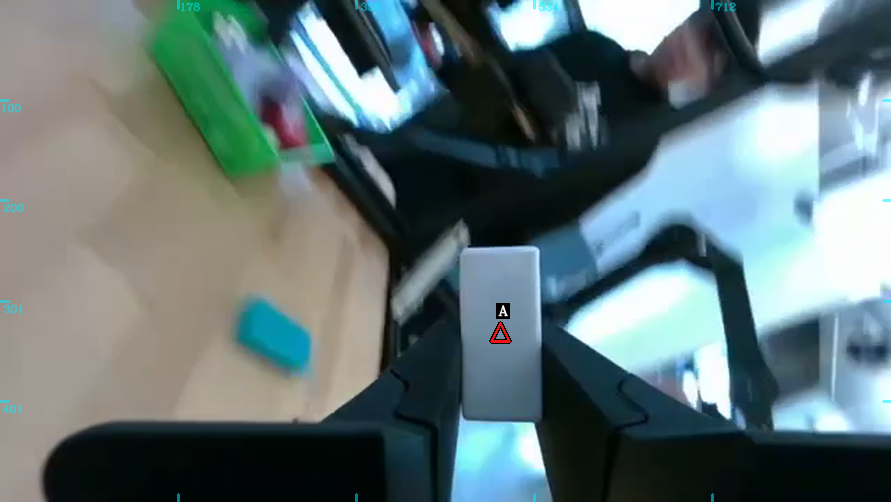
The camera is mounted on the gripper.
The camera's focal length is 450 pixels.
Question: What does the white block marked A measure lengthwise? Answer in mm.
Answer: approximately 34 mm

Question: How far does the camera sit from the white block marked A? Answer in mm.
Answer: approximately 89 mm

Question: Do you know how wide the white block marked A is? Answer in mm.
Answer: approximately 16 mm

